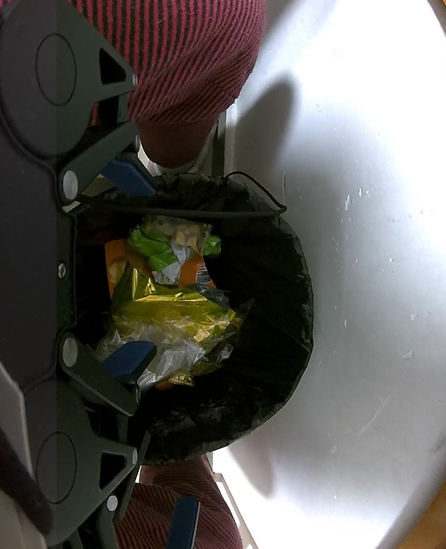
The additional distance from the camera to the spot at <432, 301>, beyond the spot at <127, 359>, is 3.7 cm.
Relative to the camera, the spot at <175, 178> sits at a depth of 21.0 cm.
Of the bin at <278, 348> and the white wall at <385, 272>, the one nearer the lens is the white wall.
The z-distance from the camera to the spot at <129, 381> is 10.3 cm.
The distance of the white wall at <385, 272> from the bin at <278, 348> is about 14.3 cm.
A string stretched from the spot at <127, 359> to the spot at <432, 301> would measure 19.4 cm.
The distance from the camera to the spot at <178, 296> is 30.2 cm.
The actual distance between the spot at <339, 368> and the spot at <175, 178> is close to 22.8 cm.
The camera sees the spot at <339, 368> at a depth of 25.1 cm.
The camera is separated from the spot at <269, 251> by 28.4 cm.
